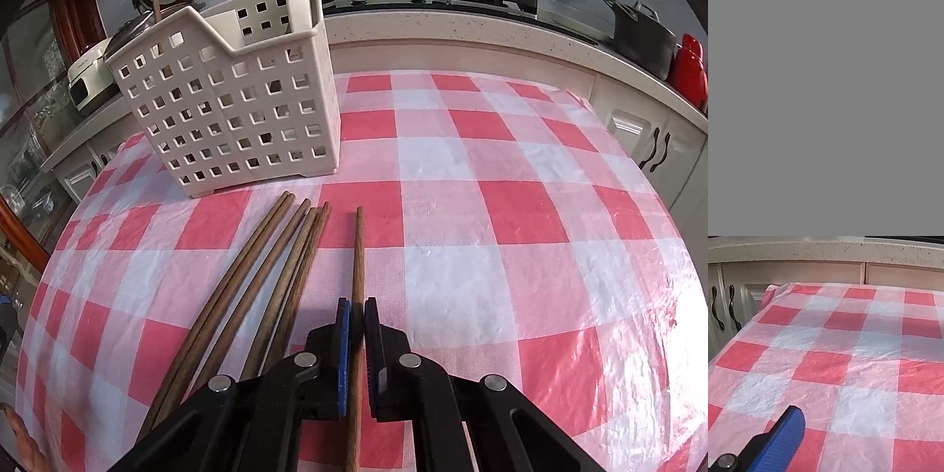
How far would I have to move to get from the kitchen counter located at (811, 241) to the point at (830, 243) in a straight line?
The real-world distance between the kitchen counter located at (811, 241) and the point at (830, 243) is approximately 41 millimetres.

How far would I have to move to get from the point at (793, 329) to the point at (741, 331) in a straight line?
The real-world distance between the point at (793, 329) and the point at (741, 331) is approximately 85 millimetres.

How far would I have to move to get from the point at (759, 452) to the point at (912, 388) in a straight line?
The real-world distance between the point at (759, 452) and the point at (912, 388) is approximately 193 millimetres.

How far would I have to move to get from the point at (839, 278) to the point at (812, 291) in a straight line?
The real-world distance between the point at (839, 278) and the point at (812, 291) is approximately 70 millimetres.

Depth to the kitchen counter located at (811, 241), please.
The z-distance from the camera to the kitchen counter located at (811, 241) is 477 millimetres.

